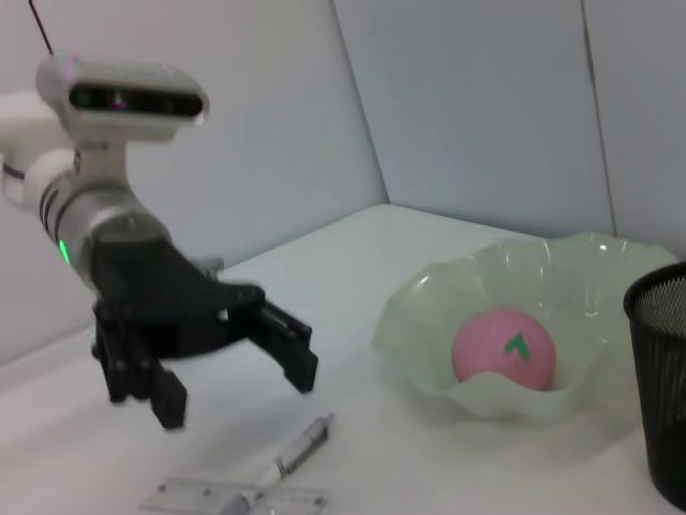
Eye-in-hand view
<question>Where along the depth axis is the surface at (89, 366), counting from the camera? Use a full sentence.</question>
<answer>Measured from the camera, the surface at (89, 366) is 0.705m away.</answer>
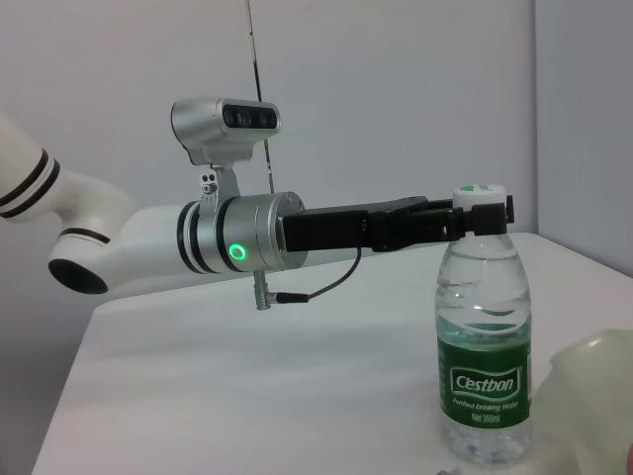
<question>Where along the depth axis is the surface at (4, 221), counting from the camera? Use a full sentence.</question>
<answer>Measured from the camera, the surface at (4, 221) is 0.692m away.</answer>
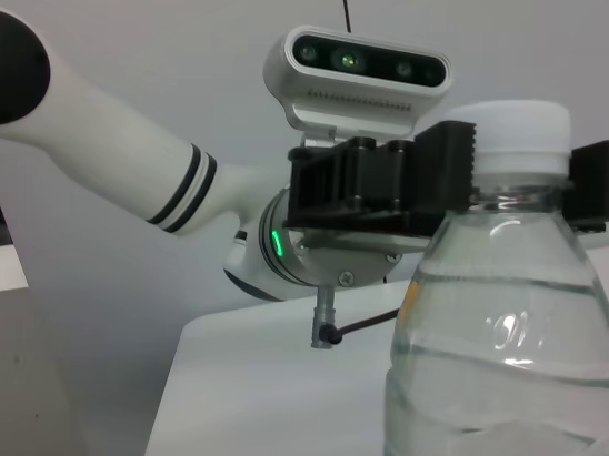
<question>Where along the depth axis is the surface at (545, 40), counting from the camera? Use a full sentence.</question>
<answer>Measured from the camera, the surface at (545, 40) is 0.698m away.</answer>
